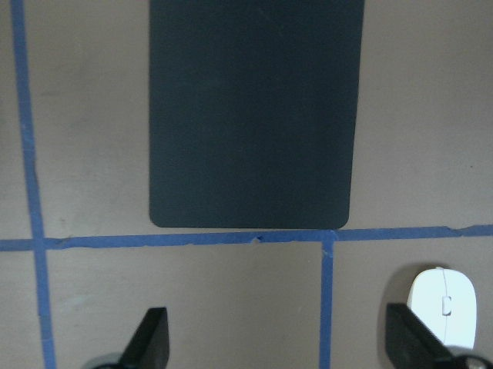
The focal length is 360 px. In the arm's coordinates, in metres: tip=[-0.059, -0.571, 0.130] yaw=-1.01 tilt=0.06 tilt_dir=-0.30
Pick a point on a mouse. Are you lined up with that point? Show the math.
Mouse: pixel (442, 295)
Where the gripper would land: (255, 242)
Gap right in the picture ≈ 0.150 m
Gap up in the picture ≈ -0.045 m
Picture right, in the arm's axes = (cos(yaw), sin(yaw)) = (cos(-1.01), sin(-1.01)) = (0.532, -0.847)
Picture up, in the arm's axes = (-sin(yaw), cos(yaw)) = (0.847, 0.532)
Move = gap right × picture right + gap up × picture up = 0.150 × (0.532, -0.847) + (-0.045) × (0.847, 0.532) = (0.042, -0.151) m
Goal = tip + move = (-0.059, -0.571) + (0.042, -0.151) = (-0.017, -0.722) m
Distance to move = √(0.042² + (-0.151)²) = 0.157 m
Lined up (within 0.02 m)? 0.157 ≥ 0.02, so no
